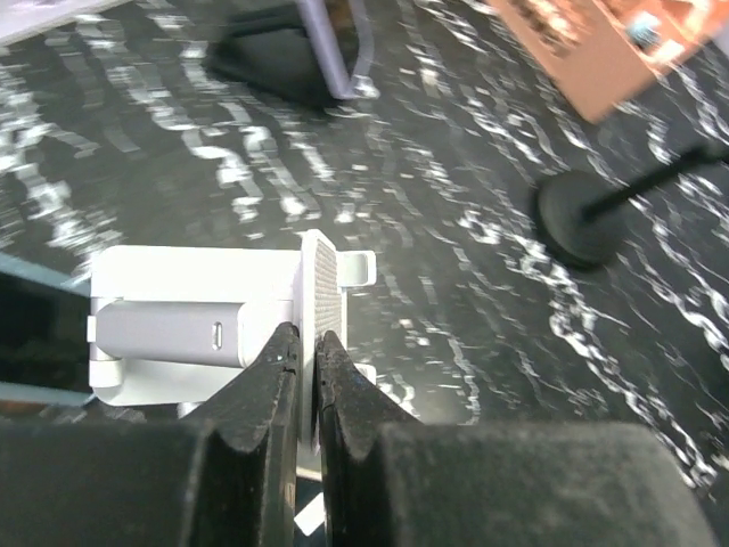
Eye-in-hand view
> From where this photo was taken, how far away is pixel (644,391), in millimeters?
roughly 513 millimeters
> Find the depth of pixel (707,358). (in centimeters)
roughly 55.7 centimeters
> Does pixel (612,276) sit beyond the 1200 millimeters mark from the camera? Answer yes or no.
no
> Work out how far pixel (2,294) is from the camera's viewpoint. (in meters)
roughly 0.267 meters
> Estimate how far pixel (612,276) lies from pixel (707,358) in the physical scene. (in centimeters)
roughly 13.6 centimeters
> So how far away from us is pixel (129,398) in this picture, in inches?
roughly 8.2 inches
